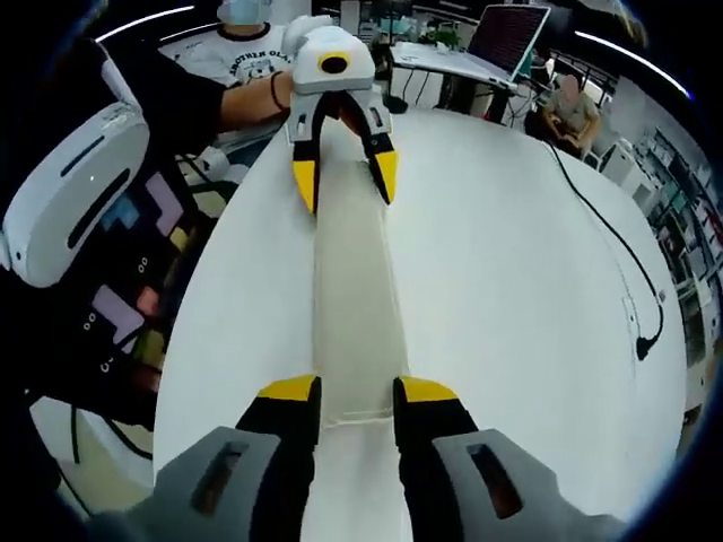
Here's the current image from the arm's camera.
<question>What's the distance from my viewpoint to the surface at (171, 265) in centimeters? Roughly is fine.</question>
<answer>20 centimetres</answer>
<question>What's the depth to the surface at (357, 230) in centimeters? Roughly is fine.</question>
<answer>18 centimetres</answer>
<question>How much distance separates the camera from the surface at (159, 340) in centimeters? Roughly is fine.</question>
<answer>18 centimetres</answer>
<question>Range to the surface at (495, 256) in centimeters? Roughly is fine.</question>
<answer>21 centimetres</answer>
<question>need distance the surface at (159, 340) to the surface at (495, 256)
(Unit: centimeters) Roughly is fine.</question>
<answer>36 centimetres</answer>
<question>How far away from the viewer does the surface at (445, 227) sit in centimeters? Roughly is fine.</question>
<answer>23 centimetres</answer>
<question>Please estimate how far the surface at (357, 230) lies from the surface at (284, 335). (Unit: centimeters) Roughly is fine.</question>
<answer>10 centimetres</answer>
<question>Find the depth of the surface at (521, 412). (Unit: centimeters) Roughly is fine.</question>
<answer>13 centimetres</answer>
